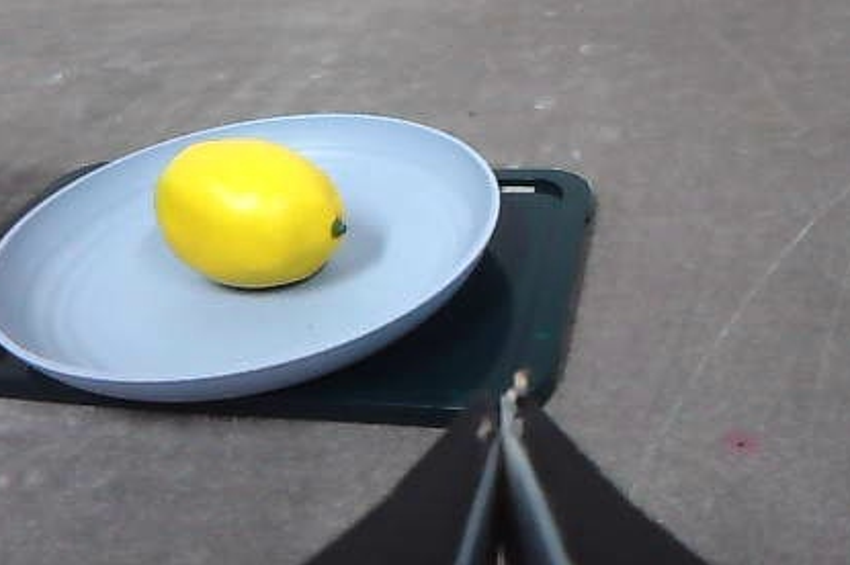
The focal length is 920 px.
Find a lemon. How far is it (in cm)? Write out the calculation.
Location: (250, 211)
Opposite edges: (156, 213), (343, 213)
Span in pixels = 343 - 156 = 187 px
Actual span ≈ 7.1 cm
Distance = focal length × actual span / span in pixels = 920 × 7.1 / 187 = 34.9 cm
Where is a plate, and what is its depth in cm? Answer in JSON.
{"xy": [82, 293], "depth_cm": 37.2}
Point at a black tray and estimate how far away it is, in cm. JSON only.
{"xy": [506, 322], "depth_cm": 34.1}
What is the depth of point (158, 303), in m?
0.365
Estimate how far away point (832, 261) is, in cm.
36.6
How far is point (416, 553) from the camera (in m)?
0.086
